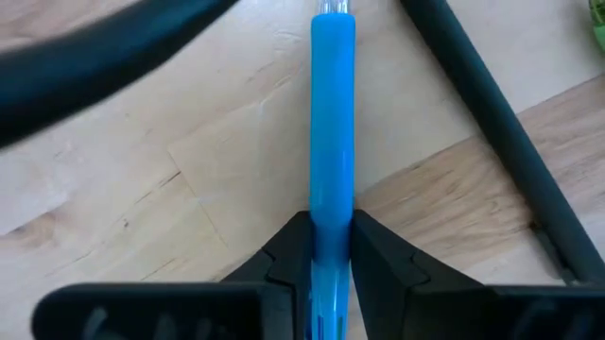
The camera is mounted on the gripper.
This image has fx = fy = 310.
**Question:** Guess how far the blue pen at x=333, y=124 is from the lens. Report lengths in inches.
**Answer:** 3.5

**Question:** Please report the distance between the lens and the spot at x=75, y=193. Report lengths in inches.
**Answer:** 4.4

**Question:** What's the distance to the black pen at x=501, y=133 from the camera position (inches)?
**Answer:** 3.8

